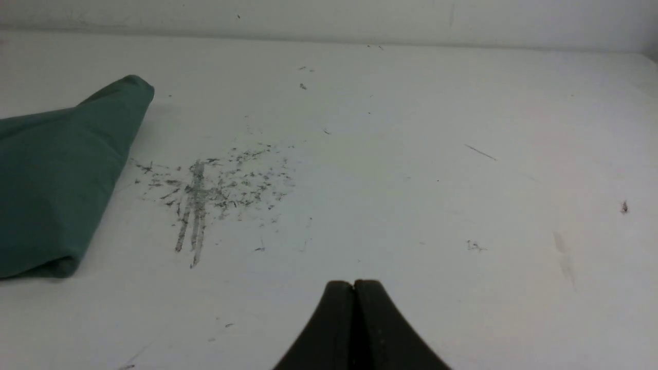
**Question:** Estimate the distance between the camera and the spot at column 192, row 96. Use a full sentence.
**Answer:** From where the picture was taken, the spot at column 192, row 96 is about 22.7 in away.

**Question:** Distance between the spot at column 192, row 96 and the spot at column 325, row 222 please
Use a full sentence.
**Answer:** Between the spot at column 192, row 96 and the spot at column 325, row 222, the distance is 11.7 in.

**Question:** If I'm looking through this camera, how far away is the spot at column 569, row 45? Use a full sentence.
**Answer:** Judging by eye, the spot at column 569, row 45 is 30.0 in from the camera.

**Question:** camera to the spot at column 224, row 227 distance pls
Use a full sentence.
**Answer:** From where the picture was taken, the spot at column 224, row 227 is about 14.5 in away.

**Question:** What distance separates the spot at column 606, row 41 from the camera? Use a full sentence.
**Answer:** The scene depth at the spot at column 606, row 41 is 29.6 in.

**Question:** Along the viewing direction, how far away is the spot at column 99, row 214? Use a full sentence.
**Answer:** The z-distance from the camera to the spot at column 99, row 214 is 14.1 in.

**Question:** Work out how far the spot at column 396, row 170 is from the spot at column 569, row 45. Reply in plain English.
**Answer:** Straight-line distance, the spot at column 396, row 170 to the spot at column 569, row 45: 19.5 in.

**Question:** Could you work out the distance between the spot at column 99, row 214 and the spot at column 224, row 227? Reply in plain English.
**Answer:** Straight-line distance, the spot at column 99, row 214 to the spot at column 224, row 227: 3.7 in.

